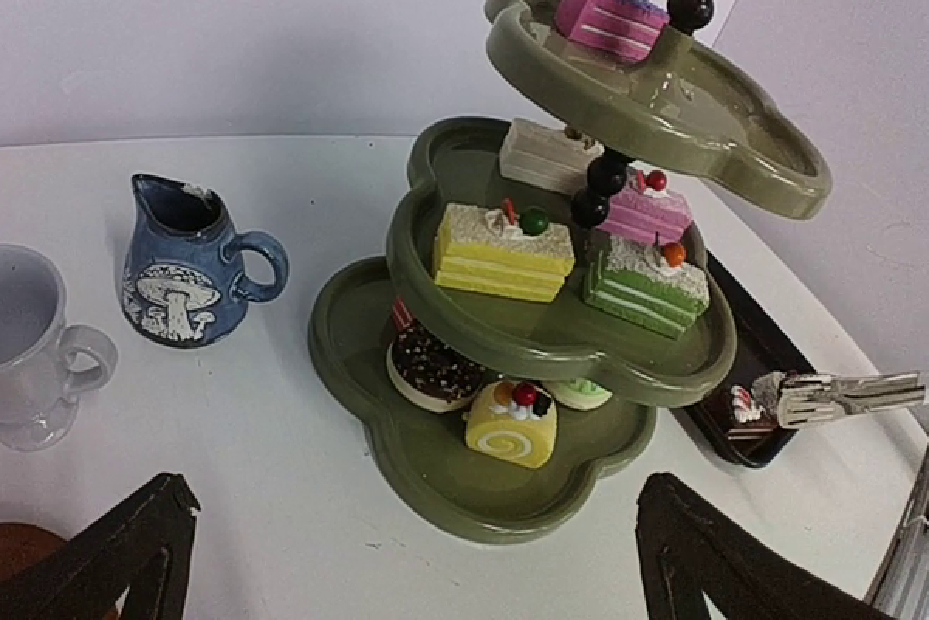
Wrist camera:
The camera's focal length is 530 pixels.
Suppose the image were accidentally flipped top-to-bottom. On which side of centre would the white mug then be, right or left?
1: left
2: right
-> 1
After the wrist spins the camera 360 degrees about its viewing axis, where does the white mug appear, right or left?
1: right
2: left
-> 2
